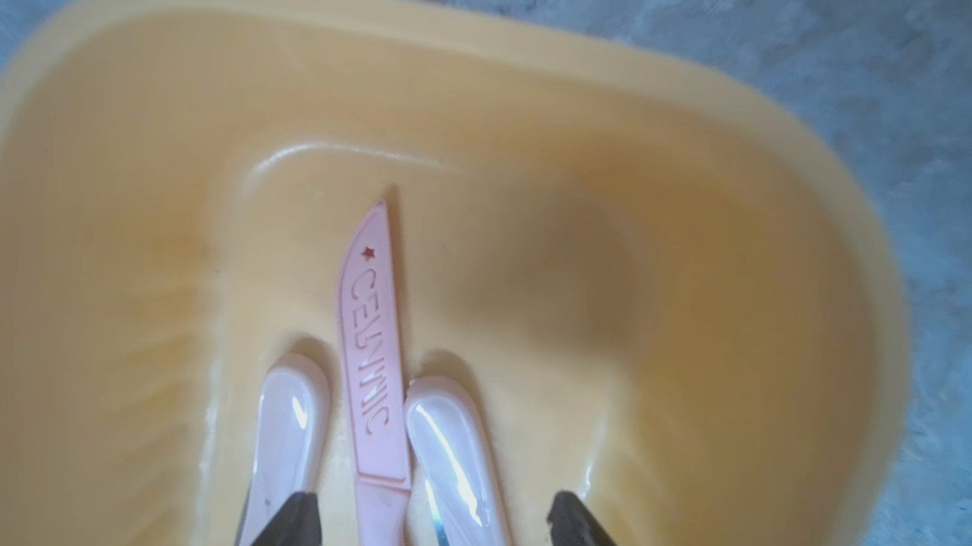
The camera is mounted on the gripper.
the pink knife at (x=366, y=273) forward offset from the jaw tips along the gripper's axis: 0.053 m
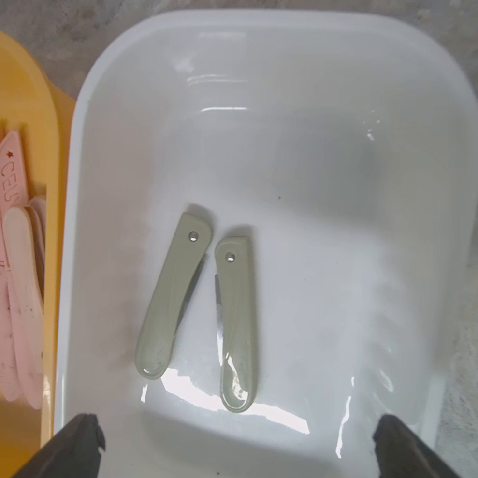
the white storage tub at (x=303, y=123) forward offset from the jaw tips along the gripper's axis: 0.135 m
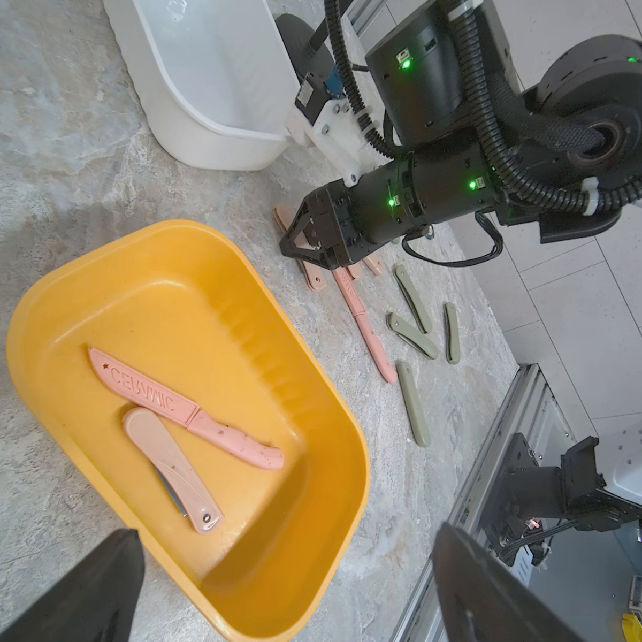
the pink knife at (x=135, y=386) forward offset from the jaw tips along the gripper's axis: 0.147 m
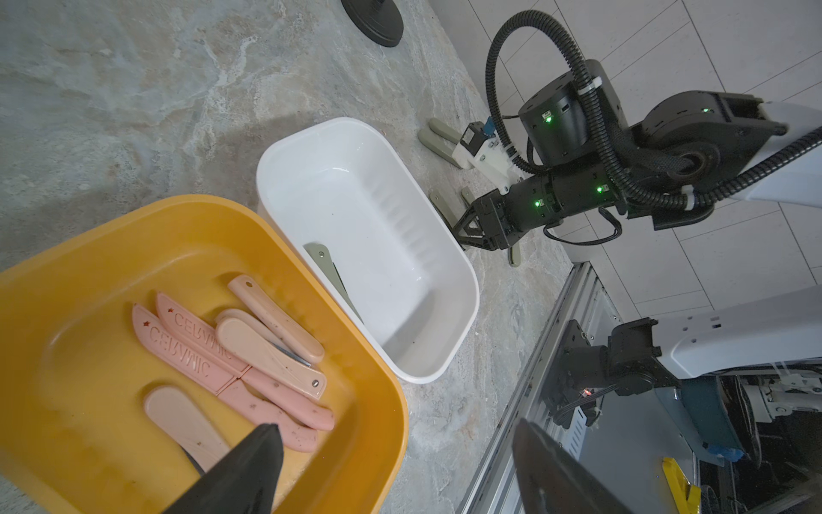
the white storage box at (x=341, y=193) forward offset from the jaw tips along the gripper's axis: 0.268 m
